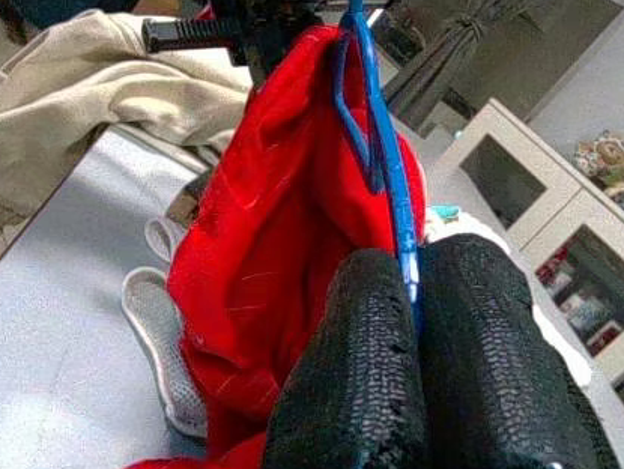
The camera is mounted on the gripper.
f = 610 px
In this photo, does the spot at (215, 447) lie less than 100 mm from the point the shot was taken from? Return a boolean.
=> False
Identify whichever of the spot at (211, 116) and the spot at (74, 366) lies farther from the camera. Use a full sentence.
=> Depth comparison of the spot at (211, 116) and the spot at (74, 366): the farther is the spot at (211, 116).
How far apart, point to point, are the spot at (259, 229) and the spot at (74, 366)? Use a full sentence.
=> The distance separating the spot at (259, 229) and the spot at (74, 366) is roughly 124 mm.
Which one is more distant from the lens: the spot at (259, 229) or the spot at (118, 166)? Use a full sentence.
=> Of the spot at (259, 229) and the spot at (118, 166), the one sitting further away is the spot at (118, 166).
